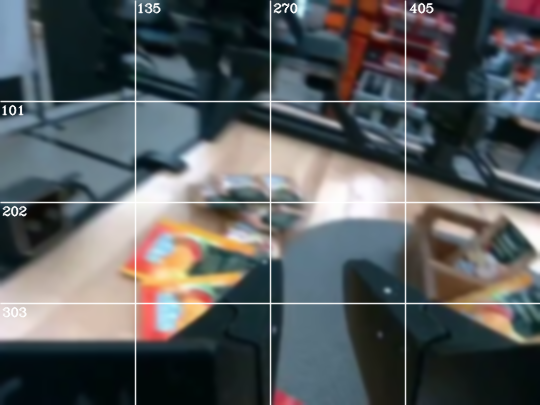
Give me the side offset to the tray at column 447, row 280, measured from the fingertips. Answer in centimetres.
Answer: 12.8 cm right
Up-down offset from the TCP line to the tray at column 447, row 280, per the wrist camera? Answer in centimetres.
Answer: 11.0 cm down
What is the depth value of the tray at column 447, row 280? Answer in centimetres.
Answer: roughly 30.4 cm
